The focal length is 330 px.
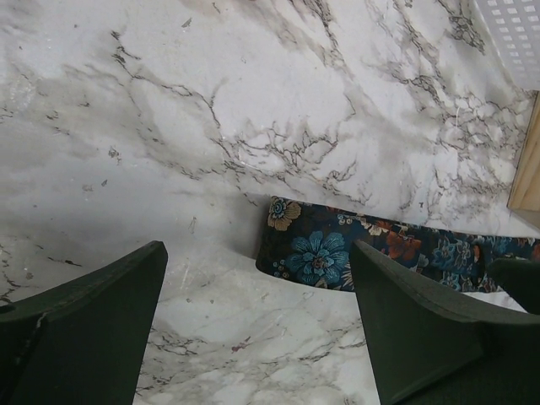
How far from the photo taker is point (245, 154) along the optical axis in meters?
0.195

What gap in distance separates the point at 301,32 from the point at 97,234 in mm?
166

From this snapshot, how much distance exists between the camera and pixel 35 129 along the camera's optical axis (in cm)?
13.9

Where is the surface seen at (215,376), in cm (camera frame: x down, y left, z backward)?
(10.6, 3.6, -20.4)

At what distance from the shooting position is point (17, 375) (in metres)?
0.063

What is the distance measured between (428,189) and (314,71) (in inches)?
6.40

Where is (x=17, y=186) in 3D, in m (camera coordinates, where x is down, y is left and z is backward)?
(-0.009, 0.108, -0.138)

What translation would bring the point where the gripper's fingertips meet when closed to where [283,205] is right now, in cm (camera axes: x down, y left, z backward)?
(-1.9, -1.2, -3.4)

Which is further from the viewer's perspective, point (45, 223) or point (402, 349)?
point (45, 223)

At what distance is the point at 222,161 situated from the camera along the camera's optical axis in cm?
18.7

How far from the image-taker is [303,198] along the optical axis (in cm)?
22.3

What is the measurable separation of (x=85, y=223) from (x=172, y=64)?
88 mm

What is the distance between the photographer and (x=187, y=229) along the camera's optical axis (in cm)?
18.2

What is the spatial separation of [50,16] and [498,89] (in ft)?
1.310

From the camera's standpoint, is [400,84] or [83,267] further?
[400,84]

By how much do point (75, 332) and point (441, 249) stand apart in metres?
0.295

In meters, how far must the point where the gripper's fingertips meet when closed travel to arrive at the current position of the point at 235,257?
0.055

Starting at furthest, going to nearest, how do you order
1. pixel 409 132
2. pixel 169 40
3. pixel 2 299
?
pixel 409 132 > pixel 169 40 > pixel 2 299

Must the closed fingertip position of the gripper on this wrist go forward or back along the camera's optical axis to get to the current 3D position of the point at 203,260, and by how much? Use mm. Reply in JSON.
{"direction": "forward", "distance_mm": 40}

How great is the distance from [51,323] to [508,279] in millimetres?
260

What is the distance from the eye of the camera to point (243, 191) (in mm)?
198

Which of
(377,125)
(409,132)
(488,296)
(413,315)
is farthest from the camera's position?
(488,296)

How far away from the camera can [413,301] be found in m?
0.085

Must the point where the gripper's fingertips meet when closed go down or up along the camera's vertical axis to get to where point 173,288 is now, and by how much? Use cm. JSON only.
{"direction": "down", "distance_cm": 2.7}

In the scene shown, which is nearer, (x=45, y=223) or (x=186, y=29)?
(x=45, y=223)

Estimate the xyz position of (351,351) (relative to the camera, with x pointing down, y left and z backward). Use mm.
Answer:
(121, -65, -274)

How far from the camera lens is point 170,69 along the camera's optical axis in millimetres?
165
